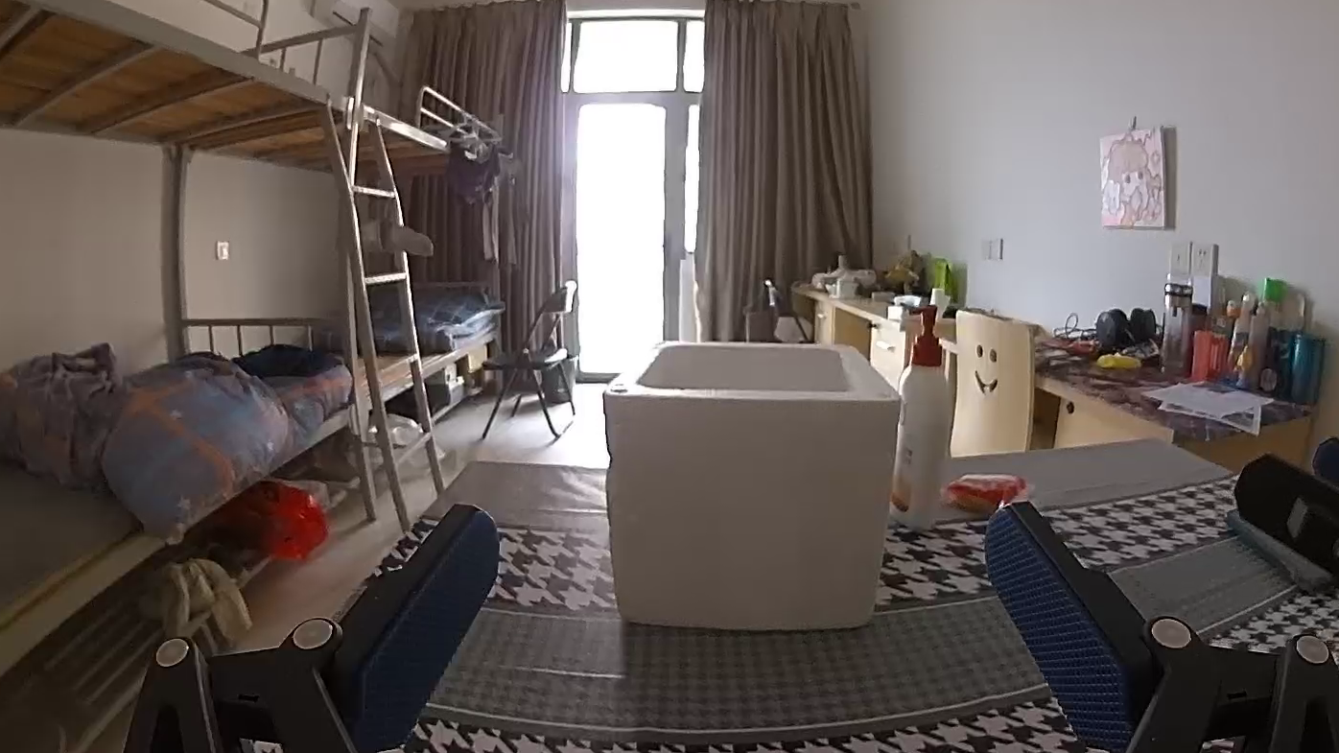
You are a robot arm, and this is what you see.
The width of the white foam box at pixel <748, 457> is 16.6 cm.
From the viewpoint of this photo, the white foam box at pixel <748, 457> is 33.0 cm away.
